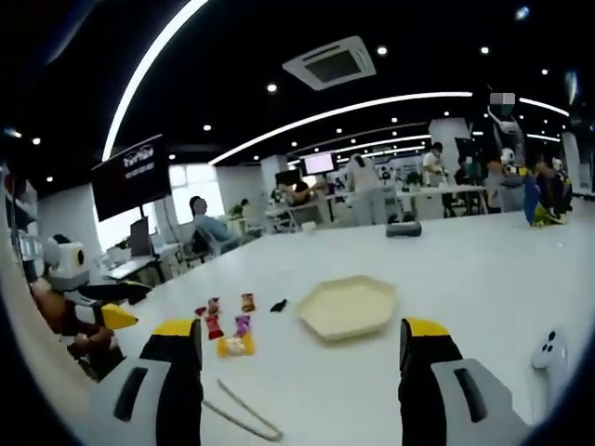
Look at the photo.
Question: Between point (276, 247) and point (463, 283), how far is it? Give it in mm.
Answer: 892 mm.

Question: Estimate depth: point (276, 247). Give it in mm.
Answer: 1062 mm.

Question: From this vantage point, how far off is point (191, 172)? Give it in mm.
Answer: 4789 mm.

Question: Is it point (463, 283) or point (340, 230) that's closer to the camera?
Answer: Point (463, 283).

Question: Let me know the depth of point (332, 136). Give it in mm.
Answer: 5197 mm.

Question: If I'm looking through this camera, how far away is point (213, 265)? Give it in mm.
Answer: 938 mm.

Question: Could you tell me how far apart point (213, 265) and point (191, 172) really are? Give it in mm.
Answer: 5000 mm.

Question: How far into the scene is point (140, 203), counting from the camera? Give it in mm.
Answer: 810 mm.

